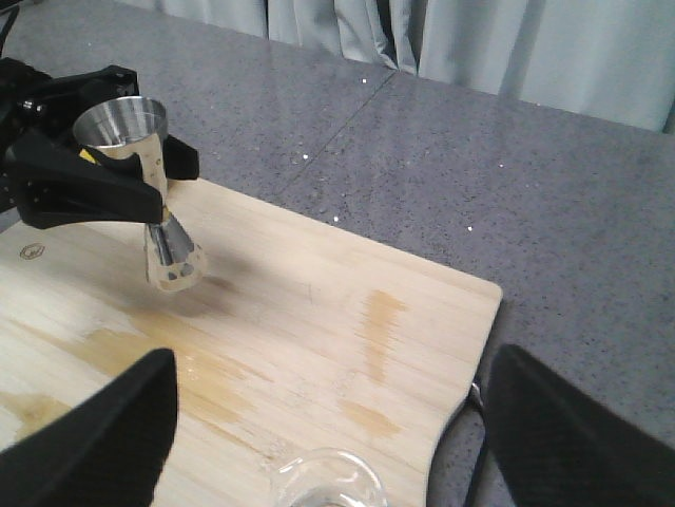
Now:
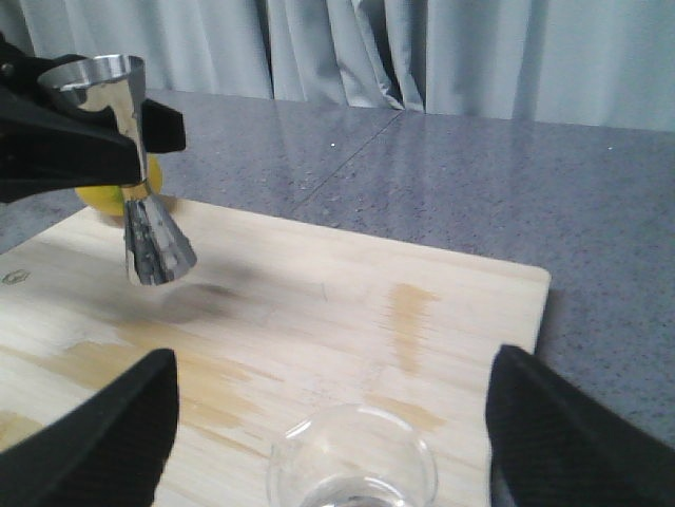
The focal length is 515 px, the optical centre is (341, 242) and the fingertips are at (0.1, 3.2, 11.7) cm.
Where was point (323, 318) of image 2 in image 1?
[308, 321]
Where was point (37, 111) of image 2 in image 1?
[72, 160]
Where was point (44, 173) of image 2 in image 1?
[76, 207]
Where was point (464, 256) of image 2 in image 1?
[433, 264]
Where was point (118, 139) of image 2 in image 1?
[145, 189]
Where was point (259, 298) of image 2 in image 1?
[255, 295]
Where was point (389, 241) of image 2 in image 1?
[370, 241]
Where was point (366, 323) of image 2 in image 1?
[344, 329]
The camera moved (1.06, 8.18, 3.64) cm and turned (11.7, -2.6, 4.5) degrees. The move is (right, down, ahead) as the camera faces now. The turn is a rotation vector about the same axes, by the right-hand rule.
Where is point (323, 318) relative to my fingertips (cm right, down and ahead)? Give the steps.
In image 1: (308, 321)
Lens distortion: small
With the camera's turn undone = (308, 321) rotated by (-11.7, 2.6, -4.5) degrees = (341, 435)
Disparity in y = 435 - 318 = 117 px
Pixels from centre = 435 - 242 = 193 px
Depth = (focal length · move down - pixels from centre · move ahead) / disparity = (515 · 8.18 - 193 · 3.64) / 117 = (4212.7 - 702.52) / 117 = 3510.18 / 117 = 30.0 cm
Right of the camera = (x - centre x) · depth / focal length = (323 - 341) · 30.0 / 515 = -1.0 cm
Down from the camera = (y - centre y) · depth / focal length = (318 - 242) · 30.0 / 515 = 4.4 cm
Offset = (right, down, depth) - fingertips = (-1.0, 4.4, 30.0) - (0.1, 3.2, 11.7) = (-1.1, 1.2, 18.3) cm
Would the fingertips close on that exact spot? no
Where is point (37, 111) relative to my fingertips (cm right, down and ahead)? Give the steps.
In image 1: (72, 160)
Lens distortion: small
With the camera's turn undone = (72, 160) rotated by (-11.7, 2.6, -4.5) degrees = (102, 286)
Disparity in y = 286 - 111 = 175 px
Pixels from centre = 286 - 242 = 44 px
Depth = (focal length · move down - pixels from centre · move ahead) / disparity = (515 · 8.18 - 44 · 3.64) / 175 = (4212.7 - 160.16) / 175 = 4052.54 / 175 = 23.2 cm
Right of the camera ≈ -13.6 cm
Down from the camera ≈ -5.8 cm
Offset = (right, down, depth) - fingertips = (-13.6, -5.8, 23.2) - (0.1, 3.2, 11.7) = (-13.7, -9.0, 11.5) cm
Would the fingertips close on that exact spot? no
